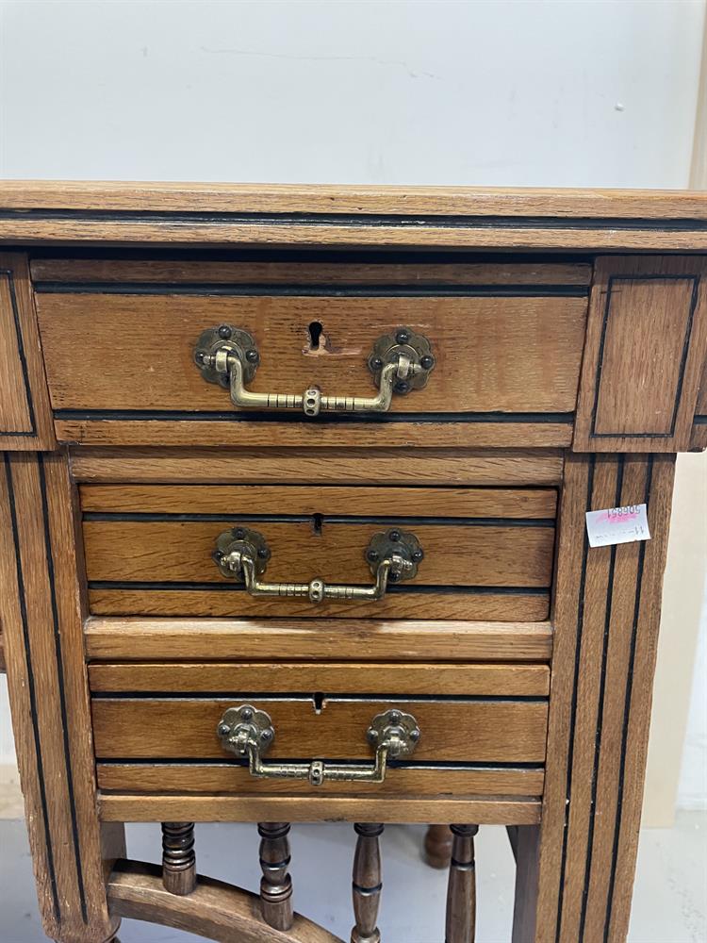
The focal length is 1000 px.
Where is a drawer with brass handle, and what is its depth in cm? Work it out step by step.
Pixel: (312, 351)
Edge pixels: (44, 347), (580, 351)
Span in the image = sqrt((580 - 44)^2 + (351 - 347)^2) = 536 px
True span: about 32.4 cm
Depth = focal length * true span / span in the image = 1000 * 32.4 / 536 = 60.4 cm
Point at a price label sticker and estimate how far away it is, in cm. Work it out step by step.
Pixel: (617, 525)
Edge pixels: (586, 530), (647, 521)
Span in the image = sqrt((647 - 586)^2 + (530 - 521)^2) = 62 px
True span: about 3.9 cm
Depth = focal length * true span / span in the image = 1000 * 3.9 / 62 = 62.9 cm
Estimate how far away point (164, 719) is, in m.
0.681
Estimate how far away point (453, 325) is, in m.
0.604
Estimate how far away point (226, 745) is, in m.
0.677
